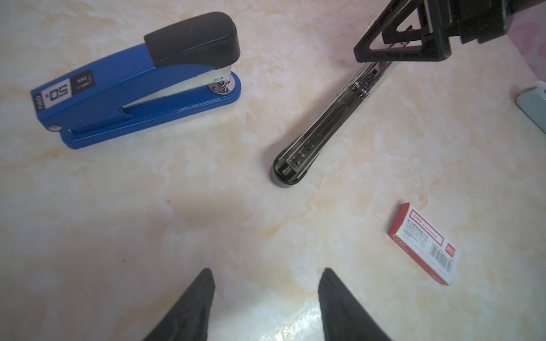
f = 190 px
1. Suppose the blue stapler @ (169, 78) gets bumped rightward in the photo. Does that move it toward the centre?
yes
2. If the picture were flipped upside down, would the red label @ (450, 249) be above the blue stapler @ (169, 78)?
yes
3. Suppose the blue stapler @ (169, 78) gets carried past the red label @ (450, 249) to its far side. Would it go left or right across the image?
right
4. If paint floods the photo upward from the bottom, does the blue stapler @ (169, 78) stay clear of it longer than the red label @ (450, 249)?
yes
